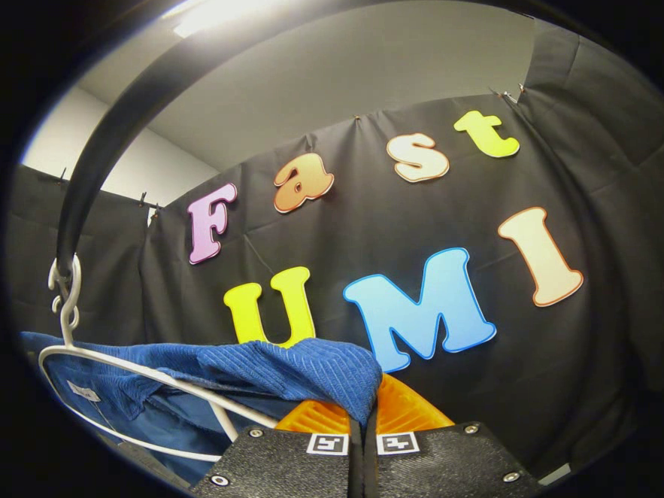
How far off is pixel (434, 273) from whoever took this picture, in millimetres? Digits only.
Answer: 555
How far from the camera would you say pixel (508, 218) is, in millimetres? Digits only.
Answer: 522
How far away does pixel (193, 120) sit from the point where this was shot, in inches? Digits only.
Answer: 66.4
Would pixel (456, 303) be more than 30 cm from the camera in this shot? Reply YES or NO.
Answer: YES
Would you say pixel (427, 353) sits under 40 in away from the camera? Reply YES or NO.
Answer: YES
